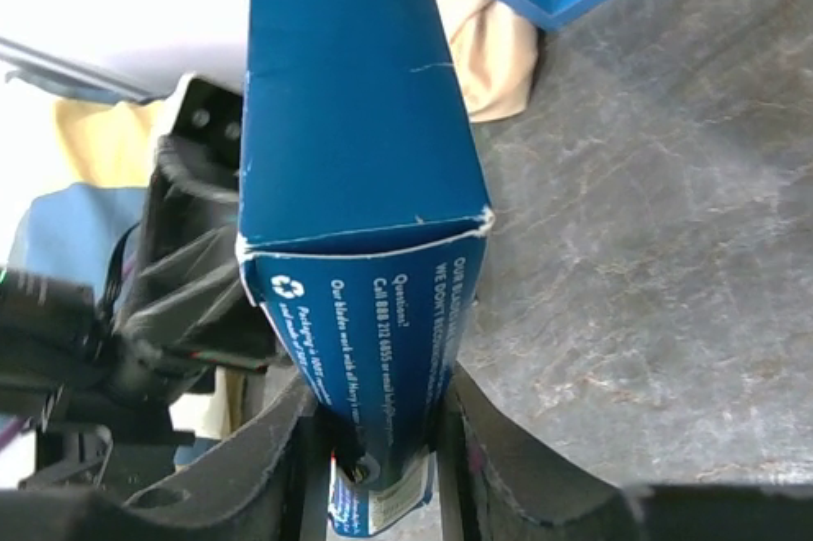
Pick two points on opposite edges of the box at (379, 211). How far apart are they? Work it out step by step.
Actual size ≈ 3.2 cm
Opposite edges: (241, 206), (490, 215)
Size in the image = √((490 - 241)² + (215 - 206)²) = 249 px
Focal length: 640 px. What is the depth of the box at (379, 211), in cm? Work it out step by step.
Depth = focal length · actual size / size in the image = 640 · 3.2 / 249 = 8.2 cm
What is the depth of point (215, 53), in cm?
86.0
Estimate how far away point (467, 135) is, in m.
0.087
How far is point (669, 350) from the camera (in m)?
0.328
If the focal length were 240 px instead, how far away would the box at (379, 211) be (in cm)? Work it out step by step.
Depth = focal length · actual size / size in the image = 240 · 3.2 / 249 = 3.1 cm
